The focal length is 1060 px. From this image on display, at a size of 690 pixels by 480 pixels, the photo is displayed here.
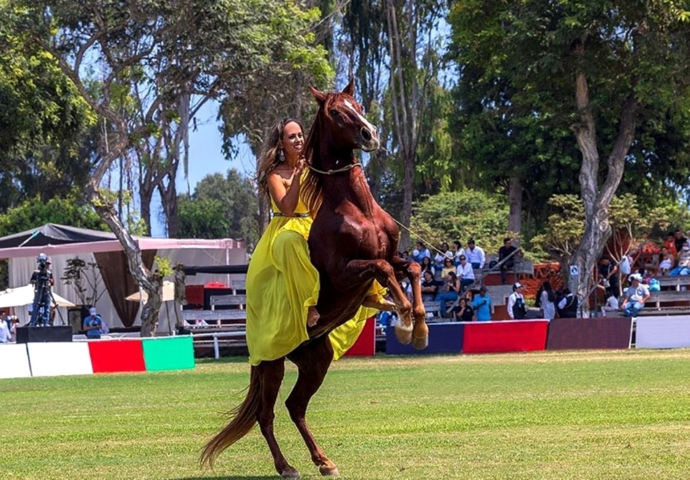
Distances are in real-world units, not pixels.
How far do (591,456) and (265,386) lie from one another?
102 inches

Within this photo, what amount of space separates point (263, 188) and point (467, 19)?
87.5 feet

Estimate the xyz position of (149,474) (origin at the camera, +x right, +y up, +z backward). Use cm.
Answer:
(-152, -182, -821)

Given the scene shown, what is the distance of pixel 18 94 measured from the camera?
103 feet

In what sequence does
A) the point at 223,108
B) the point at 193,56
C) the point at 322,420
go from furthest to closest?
the point at 223,108
the point at 193,56
the point at 322,420

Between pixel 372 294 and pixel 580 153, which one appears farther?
pixel 580 153

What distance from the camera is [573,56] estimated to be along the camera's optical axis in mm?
30688

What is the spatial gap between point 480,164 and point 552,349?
16.9 m

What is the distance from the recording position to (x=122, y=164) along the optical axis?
209 ft

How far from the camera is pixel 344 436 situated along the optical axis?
10438mm

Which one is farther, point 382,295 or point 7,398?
point 7,398

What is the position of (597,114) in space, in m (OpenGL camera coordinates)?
(8.94, 4.44, -37.50)

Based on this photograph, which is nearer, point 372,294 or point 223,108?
point 372,294

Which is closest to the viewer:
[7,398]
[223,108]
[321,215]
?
[321,215]

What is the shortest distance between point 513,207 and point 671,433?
3418 centimetres

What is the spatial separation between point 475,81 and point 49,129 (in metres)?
17.9

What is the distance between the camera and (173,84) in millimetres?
29750

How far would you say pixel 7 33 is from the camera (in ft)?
92.8

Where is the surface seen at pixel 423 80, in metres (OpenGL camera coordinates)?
(3.39, 6.87, -45.56)

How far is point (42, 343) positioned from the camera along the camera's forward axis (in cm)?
2362

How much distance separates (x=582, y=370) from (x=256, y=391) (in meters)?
11.9

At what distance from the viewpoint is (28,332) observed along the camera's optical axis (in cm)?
2362

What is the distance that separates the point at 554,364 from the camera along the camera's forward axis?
21281 mm
